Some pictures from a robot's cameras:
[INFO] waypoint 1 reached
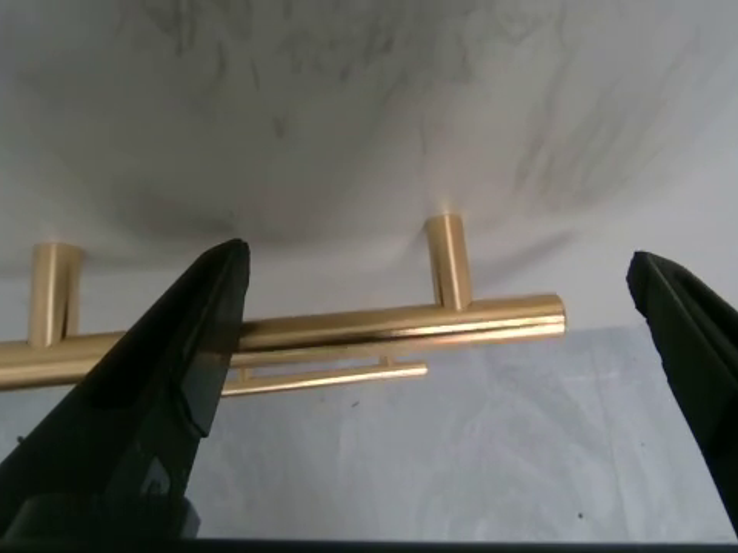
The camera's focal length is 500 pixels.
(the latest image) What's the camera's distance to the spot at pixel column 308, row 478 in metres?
0.468

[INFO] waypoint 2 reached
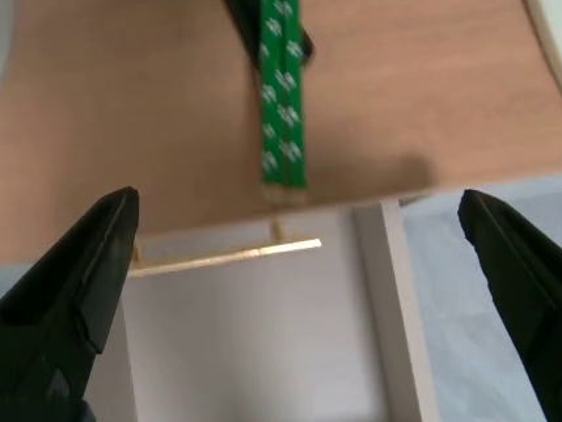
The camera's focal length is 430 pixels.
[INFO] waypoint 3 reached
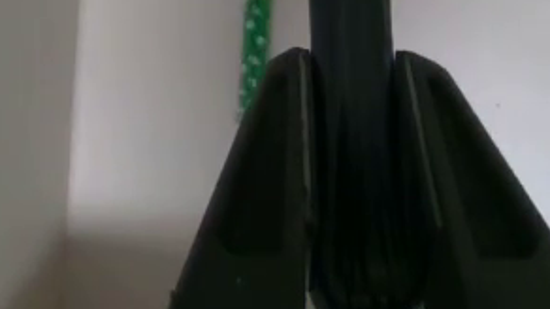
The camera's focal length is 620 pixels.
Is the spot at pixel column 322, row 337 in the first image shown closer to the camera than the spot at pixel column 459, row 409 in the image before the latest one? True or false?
True.

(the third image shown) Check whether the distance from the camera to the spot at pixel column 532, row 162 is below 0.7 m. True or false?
True.

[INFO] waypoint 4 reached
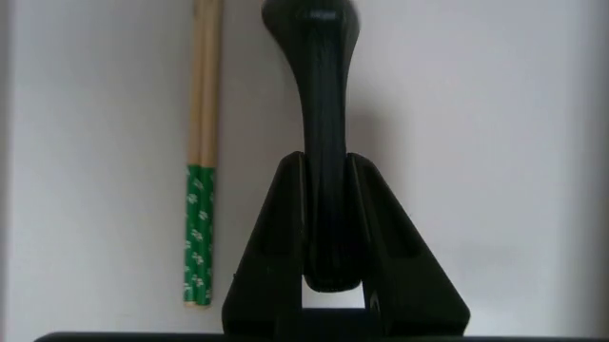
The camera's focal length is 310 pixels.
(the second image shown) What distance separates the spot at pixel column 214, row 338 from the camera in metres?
0.567

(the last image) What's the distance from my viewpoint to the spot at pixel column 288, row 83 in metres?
0.182

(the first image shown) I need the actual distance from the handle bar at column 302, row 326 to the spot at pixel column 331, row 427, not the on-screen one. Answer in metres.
0.367

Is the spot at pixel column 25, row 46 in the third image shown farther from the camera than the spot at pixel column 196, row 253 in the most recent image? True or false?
True.

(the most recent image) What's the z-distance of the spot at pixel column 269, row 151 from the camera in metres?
0.186

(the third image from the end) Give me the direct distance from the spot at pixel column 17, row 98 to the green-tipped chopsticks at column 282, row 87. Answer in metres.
0.097

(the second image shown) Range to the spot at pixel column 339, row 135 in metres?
0.154

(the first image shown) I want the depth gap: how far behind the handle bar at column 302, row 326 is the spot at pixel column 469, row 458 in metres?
0.334

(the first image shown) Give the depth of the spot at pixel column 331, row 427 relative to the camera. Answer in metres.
0.478

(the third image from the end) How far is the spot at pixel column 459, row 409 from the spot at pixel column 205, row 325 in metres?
0.661

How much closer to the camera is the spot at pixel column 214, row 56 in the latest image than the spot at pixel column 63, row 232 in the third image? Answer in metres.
0.193

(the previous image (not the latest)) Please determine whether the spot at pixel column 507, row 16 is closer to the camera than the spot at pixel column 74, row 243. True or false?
True.

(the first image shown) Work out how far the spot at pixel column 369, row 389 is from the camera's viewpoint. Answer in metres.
0.485

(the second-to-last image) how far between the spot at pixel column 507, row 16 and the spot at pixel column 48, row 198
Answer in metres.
0.271

